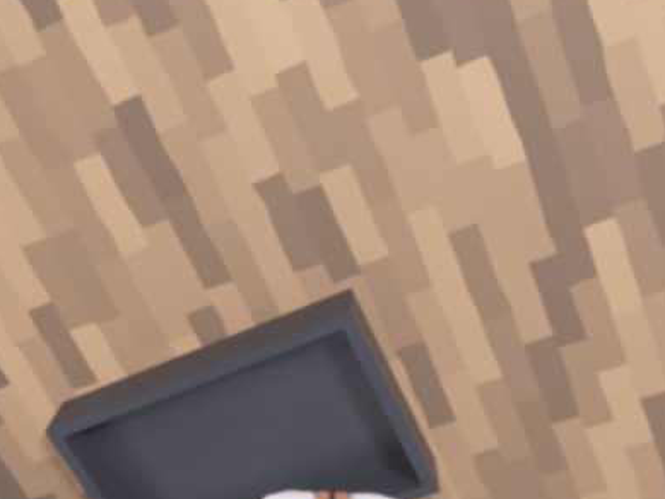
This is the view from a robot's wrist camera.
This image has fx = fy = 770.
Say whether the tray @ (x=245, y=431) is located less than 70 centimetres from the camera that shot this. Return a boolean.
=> True
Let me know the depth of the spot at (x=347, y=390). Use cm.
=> The spot at (x=347, y=390) sits about 45.2 centimetres away.
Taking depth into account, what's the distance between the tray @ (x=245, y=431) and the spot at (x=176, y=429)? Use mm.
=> It comes to 41 millimetres.
